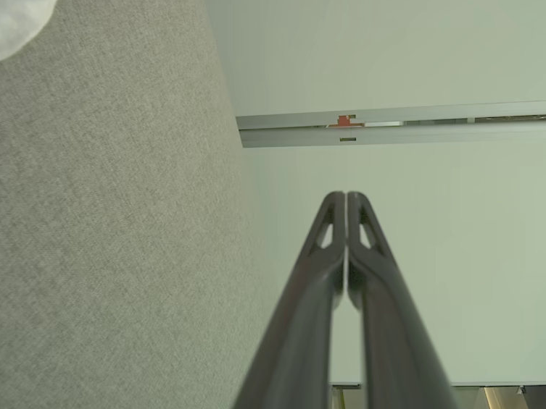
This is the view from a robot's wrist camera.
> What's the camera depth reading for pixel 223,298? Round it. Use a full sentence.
Pixel 223,298 appears at a camera distance of 36 cm.
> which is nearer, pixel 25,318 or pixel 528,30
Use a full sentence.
Of pixel 25,318 and pixel 528,30, the shallower in depth is pixel 25,318.
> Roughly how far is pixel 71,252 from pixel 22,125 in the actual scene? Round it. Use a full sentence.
Pixel 71,252 and pixel 22,125 are 6 cm apart.
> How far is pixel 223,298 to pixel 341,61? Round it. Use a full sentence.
The direct distance between pixel 223,298 and pixel 341,61 works out to 49 cm.
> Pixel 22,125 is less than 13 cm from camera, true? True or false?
False.
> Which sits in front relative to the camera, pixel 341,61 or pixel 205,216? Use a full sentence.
Out of pixel 341,61 and pixel 205,216, closest to the camera is pixel 205,216.
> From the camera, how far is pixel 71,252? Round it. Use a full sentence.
Pixel 71,252 appears at a camera distance of 19 cm.
